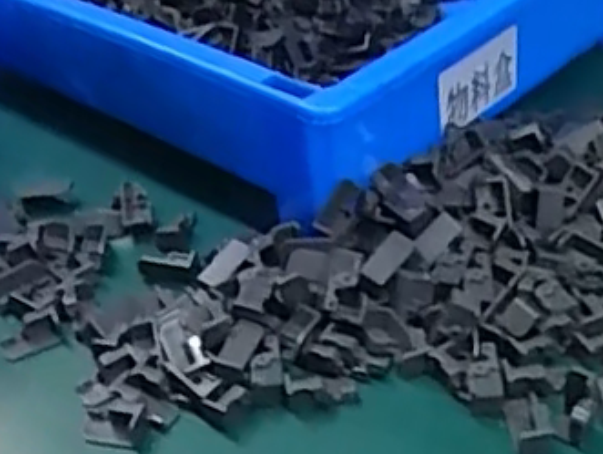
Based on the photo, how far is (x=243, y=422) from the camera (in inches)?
12.80

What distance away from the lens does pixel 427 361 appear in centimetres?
32.9

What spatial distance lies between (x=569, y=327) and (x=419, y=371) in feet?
0.161

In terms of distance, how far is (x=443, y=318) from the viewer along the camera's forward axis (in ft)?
1.095

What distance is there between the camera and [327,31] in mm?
435

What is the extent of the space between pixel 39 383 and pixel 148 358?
4.0 cm

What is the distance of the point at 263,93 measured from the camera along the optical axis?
1.135 ft

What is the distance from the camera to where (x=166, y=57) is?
0.375 metres

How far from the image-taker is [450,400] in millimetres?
323

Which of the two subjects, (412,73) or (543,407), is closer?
(543,407)

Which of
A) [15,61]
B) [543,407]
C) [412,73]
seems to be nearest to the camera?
[543,407]

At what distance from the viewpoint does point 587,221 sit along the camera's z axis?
362 millimetres

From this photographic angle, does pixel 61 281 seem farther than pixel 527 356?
Yes

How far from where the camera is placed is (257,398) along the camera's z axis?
327 millimetres

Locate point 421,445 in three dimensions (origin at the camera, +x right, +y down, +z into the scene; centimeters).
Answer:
(3.6, 6.5, 31.4)

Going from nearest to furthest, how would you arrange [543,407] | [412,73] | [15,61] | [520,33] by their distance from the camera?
[543,407], [412,73], [520,33], [15,61]

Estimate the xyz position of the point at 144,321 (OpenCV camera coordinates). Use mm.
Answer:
(-53, 32, 355)

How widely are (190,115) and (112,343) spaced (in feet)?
0.306

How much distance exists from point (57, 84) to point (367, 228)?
188 mm

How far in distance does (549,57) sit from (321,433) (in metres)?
0.201

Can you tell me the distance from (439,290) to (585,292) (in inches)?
1.89

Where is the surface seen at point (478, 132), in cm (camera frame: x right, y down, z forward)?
(6.7, -3.6, 39.2)

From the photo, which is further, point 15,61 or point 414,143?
point 15,61
